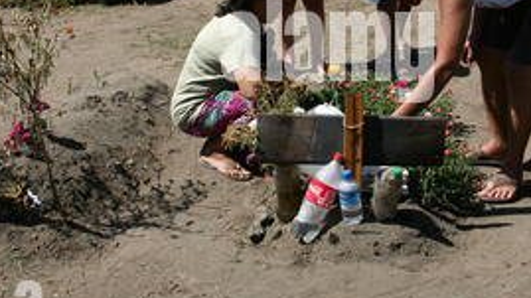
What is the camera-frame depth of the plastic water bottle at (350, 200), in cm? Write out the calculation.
Edges: (346, 169), (352, 225)
Physical size across the view ~ 24.2 cm
Size in the image = sqrt((352 - 346)**2 + (225 - 169)**2) = 56 px
Focal length ~ 810 px
Depth = focal length * physical size / size in the image = 810 * 24.2 / 56 = 350.0 cm
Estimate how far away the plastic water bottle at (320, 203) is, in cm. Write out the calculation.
Edges: (338, 152), (301, 243)
Physical size across the view ~ 41.6 cm
Size in the image = sqrt((338 - 301)**2 + (243 - 152)**2) = 98 px
Depth = focal length * physical size / size in the image = 810 * 41.6 / 98 = 343.8 cm
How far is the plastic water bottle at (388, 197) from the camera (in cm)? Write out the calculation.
Edges: (394, 167), (377, 221)
Physical size across the view ~ 24.3 cm
Size in the image = sqrt((394 - 377)**2 + (221 - 167)**2) = 57 px
Depth = focal length * physical size / size in the image = 810 * 24.3 / 57 = 345.3 cm
